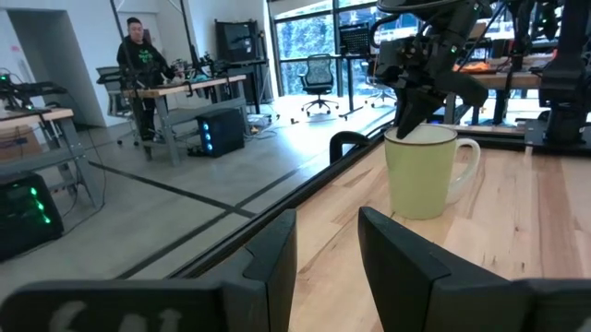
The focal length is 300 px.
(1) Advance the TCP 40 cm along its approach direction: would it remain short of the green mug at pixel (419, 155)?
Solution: No
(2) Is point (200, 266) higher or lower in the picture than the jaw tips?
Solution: In the picture, point (200, 266) appears lower than the jaw tips.
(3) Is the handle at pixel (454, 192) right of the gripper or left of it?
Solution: Right.
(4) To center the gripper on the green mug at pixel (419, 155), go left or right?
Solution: The green mug at pixel (419, 155)? right.
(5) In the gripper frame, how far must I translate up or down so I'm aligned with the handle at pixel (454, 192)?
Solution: For the arm to point straight at the handle at pixel (454, 192), its up/down shift in the tool frame is 13.8 cm down.
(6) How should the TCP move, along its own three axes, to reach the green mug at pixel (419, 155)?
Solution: Move the gripper 15.0 cm right, 6.3 cm down and 28.4 cm forward.
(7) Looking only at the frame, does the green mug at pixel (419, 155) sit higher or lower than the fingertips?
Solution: The green mug at pixel (419, 155) is higher in the frame.
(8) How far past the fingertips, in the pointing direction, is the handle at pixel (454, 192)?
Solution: Around 33.1 cm forward.
